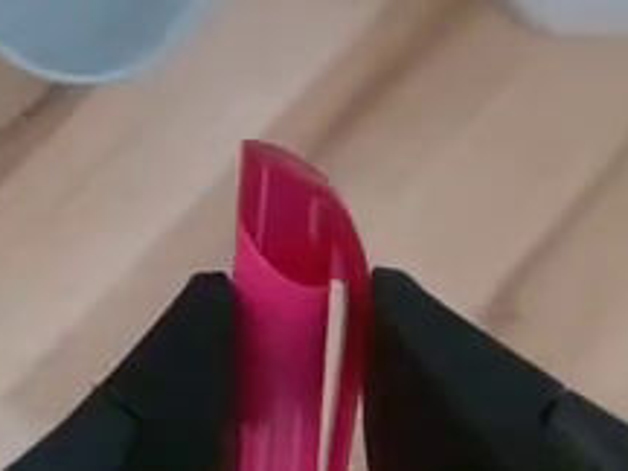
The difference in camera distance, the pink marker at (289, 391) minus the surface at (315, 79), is -190 mm.
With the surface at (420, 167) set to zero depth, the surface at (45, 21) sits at -47 mm.
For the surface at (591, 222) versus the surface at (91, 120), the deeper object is the surface at (591, 222).
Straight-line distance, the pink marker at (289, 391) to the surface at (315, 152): 197 mm.
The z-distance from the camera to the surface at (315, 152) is 294 mm.
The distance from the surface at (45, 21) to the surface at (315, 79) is 84 mm.
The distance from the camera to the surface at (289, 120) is 290 mm.
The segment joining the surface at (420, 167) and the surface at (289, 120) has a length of 46 mm.
